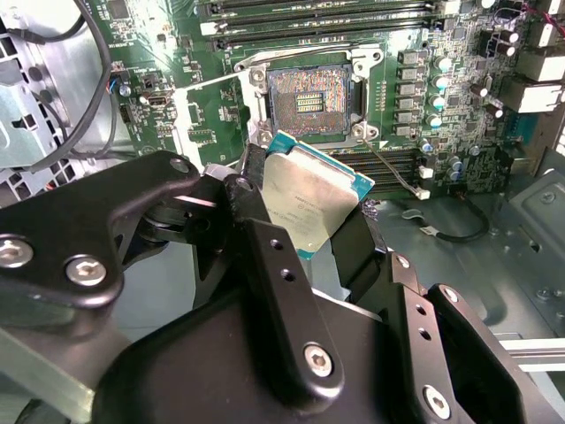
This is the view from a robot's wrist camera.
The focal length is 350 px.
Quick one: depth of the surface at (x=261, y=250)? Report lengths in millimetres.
84 mm
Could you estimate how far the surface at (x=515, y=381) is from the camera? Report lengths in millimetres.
83 mm
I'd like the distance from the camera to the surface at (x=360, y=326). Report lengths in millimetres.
87 mm
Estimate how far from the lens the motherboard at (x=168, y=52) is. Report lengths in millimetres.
240 mm
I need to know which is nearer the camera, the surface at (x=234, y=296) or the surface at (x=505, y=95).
the surface at (x=234, y=296)
